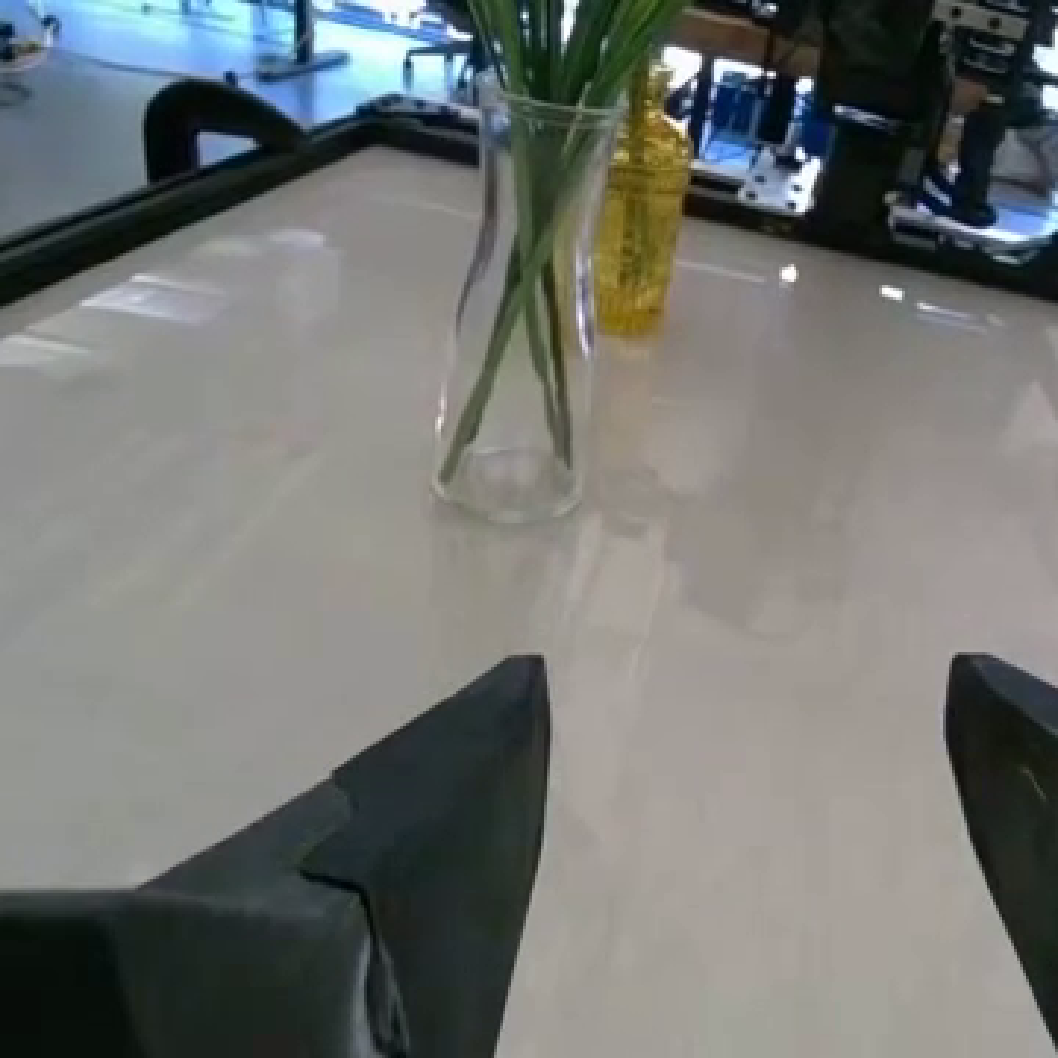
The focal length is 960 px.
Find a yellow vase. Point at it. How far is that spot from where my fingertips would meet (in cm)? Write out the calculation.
Where the fingertips would meet: pixel (750, 704), depth ≈ 11.0 cm
Yellow vase: pixel (636, 245), depth ≈ 47.4 cm
Forward = object depth - fingertip depth = 47.4 - 11.0 = 36.4 cm
Right of the fingertips ≈ -2.3 cm
Down from the fingertips ≈ -16.4 cm
Straight-line distance = sqrt(forward^2 + right^2 + down^2) = sqrt(36.4^2 + (-2.3)^2 + (-16.4)^2) = 40.0 cm
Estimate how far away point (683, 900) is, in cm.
23.1
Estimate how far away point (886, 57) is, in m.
0.595
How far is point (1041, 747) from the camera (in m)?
0.084
